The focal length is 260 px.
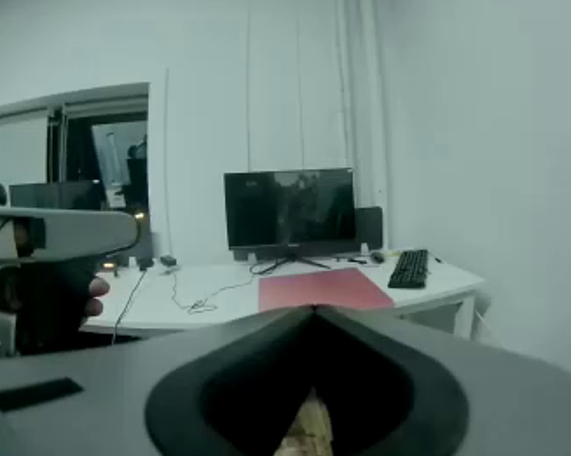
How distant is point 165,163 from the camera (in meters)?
1.433

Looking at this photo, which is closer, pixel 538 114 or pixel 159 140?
pixel 538 114

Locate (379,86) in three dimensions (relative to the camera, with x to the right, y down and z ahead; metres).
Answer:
(0.555, -0.837, 1.358)

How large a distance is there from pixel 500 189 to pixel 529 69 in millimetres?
495

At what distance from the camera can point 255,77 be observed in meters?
1.387

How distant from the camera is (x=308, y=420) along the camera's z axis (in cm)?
119.9

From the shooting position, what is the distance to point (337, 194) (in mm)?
1277

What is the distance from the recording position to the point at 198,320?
2.820 feet

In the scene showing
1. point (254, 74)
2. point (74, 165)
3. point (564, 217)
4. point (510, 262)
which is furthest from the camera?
point (74, 165)

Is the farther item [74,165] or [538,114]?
[74,165]

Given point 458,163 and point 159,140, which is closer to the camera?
point 458,163

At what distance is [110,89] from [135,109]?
20.2cm

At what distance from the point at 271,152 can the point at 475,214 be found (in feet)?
3.660

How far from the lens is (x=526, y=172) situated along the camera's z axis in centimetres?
73.0

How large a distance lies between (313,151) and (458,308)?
3.593 ft

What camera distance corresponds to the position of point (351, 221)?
130.1cm

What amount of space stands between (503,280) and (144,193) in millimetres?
1996

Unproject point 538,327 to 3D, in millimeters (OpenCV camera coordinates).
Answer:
(935, 429, 737)

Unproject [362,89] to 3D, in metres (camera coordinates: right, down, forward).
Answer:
(0.459, -0.835, 1.415)

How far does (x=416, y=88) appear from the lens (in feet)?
4.293

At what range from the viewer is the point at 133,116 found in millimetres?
1538

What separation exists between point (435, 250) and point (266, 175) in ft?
3.366

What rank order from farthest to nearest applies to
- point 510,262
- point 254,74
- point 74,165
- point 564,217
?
point 74,165, point 254,74, point 510,262, point 564,217
